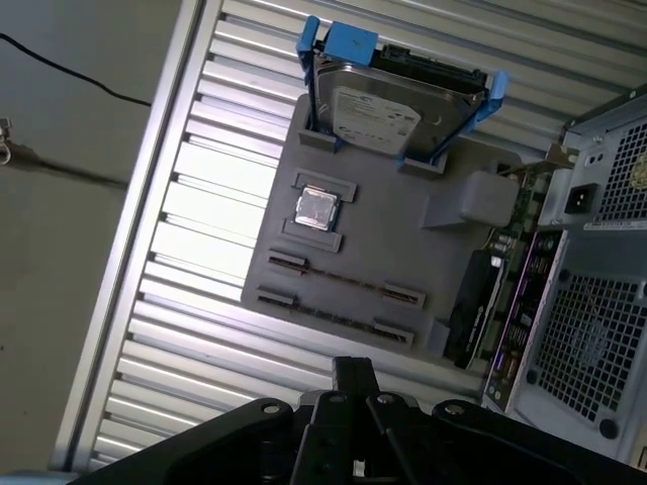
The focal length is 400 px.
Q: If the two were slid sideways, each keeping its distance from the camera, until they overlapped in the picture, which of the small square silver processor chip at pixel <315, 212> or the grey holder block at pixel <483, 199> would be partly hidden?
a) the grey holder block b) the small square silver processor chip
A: b
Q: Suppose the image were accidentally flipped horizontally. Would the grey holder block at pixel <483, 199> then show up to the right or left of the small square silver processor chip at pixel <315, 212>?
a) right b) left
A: b
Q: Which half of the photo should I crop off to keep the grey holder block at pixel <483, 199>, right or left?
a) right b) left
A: b
